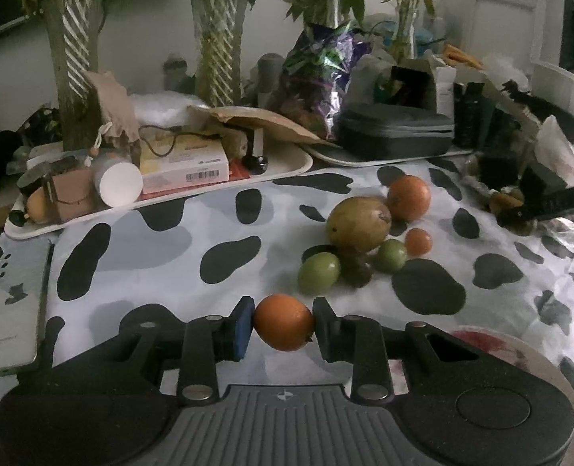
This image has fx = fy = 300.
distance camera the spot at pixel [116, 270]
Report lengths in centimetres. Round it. 22 centimetres
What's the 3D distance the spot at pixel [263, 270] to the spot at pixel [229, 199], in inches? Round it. 4 inches
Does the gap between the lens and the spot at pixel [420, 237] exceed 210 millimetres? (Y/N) Y
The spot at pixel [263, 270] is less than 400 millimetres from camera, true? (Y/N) Y
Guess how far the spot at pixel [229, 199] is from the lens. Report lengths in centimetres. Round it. 30 centimetres
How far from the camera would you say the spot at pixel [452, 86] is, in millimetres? 492 millimetres
